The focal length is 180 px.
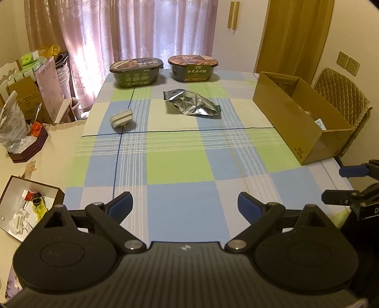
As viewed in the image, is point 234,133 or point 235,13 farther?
point 235,13

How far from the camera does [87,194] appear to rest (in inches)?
12.89

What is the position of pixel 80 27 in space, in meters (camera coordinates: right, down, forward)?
(-0.917, -1.074, 1.044)

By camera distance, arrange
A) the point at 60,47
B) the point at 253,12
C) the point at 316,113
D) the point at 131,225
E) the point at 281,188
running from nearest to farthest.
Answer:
the point at 131,225
the point at 281,188
the point at 316,113
the point at 253,12
the point at 60,47

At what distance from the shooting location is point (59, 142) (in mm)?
777

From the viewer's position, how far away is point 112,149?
0.424 metres

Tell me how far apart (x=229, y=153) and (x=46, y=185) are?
0.634 metres

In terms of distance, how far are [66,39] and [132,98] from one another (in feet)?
4.259

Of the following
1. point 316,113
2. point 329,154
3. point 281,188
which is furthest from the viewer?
point 316,113

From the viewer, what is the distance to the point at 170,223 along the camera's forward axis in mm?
308

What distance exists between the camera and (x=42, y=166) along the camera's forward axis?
66.5cm

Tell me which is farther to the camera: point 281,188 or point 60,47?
point 60,47

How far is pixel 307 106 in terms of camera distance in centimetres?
56.9

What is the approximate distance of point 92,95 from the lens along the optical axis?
1556 millimetres

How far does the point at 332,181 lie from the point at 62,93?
68.70 inches

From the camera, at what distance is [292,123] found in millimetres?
439

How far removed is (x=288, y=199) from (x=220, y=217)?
0.176m

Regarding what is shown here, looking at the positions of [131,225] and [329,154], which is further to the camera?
[329,154]

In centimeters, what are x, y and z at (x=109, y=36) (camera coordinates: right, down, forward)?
(-65.3, -98.2, 117.9)

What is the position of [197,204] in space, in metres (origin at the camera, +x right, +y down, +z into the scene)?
(0.023, 0.105, 0.340)

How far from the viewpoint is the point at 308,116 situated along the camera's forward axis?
373 millimetres

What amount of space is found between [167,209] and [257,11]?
3.357 ft

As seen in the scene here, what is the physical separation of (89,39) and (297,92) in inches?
62.82
